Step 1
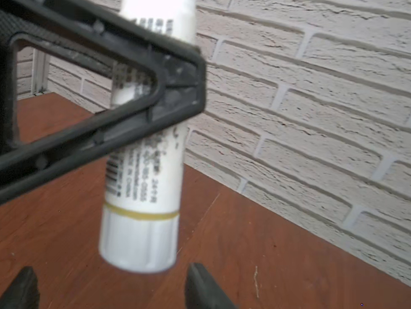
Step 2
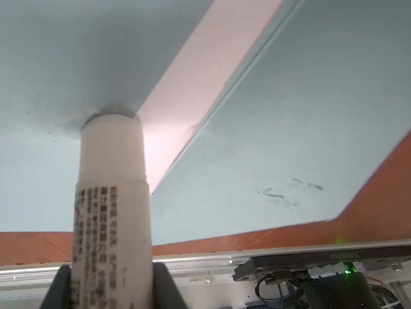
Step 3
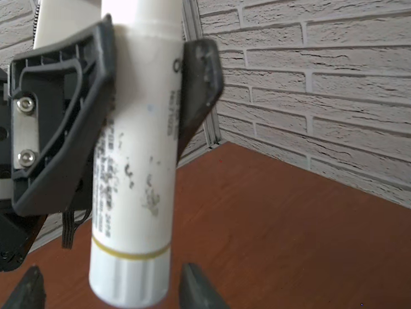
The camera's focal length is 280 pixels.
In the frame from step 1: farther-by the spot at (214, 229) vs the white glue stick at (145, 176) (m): 0.423
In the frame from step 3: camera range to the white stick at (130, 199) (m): 0.076
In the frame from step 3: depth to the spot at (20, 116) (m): 0.100
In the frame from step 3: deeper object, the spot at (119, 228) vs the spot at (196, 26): spot at (196, 26)
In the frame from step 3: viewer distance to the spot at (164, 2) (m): 0.068
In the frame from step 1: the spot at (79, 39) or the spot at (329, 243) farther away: spot at (329, 243)
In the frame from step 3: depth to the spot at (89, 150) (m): 0.079
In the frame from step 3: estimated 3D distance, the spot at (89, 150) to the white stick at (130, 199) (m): 0.019
